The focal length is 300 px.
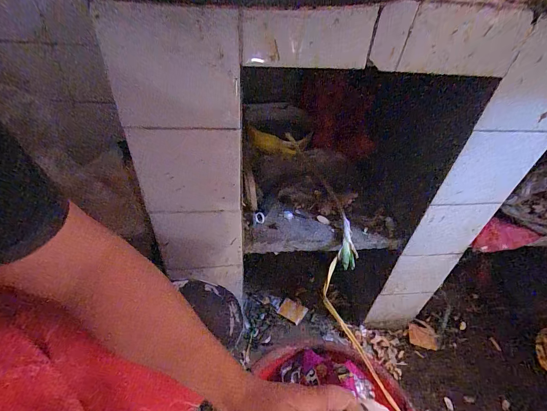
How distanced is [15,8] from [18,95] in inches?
3.94

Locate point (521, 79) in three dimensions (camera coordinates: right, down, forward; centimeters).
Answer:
(33.0, -16.7, 39.9)

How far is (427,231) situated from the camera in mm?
606

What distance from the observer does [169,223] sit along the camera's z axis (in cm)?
51.1

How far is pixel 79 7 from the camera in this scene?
288mm

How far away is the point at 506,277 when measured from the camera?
972 millimetres

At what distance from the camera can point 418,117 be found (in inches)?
19.74

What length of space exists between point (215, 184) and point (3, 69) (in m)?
0.275

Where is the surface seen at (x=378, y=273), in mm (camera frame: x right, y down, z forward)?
(248, 160, 710)

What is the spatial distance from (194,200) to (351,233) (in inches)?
13.38

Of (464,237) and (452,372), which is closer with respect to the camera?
(464,237)

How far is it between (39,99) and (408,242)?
66.0 cm

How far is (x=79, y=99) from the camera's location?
364 millimetres

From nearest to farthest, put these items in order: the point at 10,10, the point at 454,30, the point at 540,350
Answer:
the point at 10,10, the point at 454,30, the point at 540,350

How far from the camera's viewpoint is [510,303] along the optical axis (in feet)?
3.156

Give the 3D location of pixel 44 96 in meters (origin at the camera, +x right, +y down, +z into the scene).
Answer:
(-0.274, -0.131, 0.360)

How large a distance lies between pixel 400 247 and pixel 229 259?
36.7cm

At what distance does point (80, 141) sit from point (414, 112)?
1.639 ft

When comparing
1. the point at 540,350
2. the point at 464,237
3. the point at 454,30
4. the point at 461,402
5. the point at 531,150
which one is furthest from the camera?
the point at 540,350

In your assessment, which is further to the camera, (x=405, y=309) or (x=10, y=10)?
(x=405, y=309)

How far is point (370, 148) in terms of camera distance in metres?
0.601

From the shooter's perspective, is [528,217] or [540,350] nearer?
[528,217]

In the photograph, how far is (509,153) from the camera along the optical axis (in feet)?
1.603
